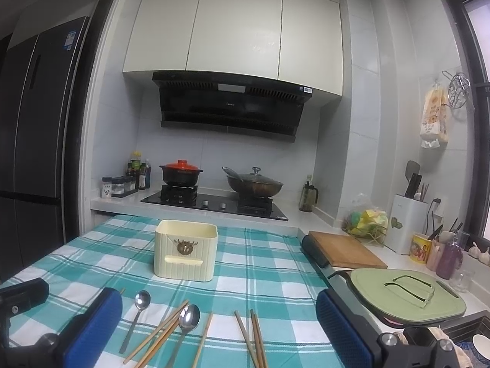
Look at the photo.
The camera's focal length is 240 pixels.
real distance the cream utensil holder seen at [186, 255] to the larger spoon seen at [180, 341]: 239mm
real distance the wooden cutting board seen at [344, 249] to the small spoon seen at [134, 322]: 688mm
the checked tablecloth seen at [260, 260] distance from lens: 773mm
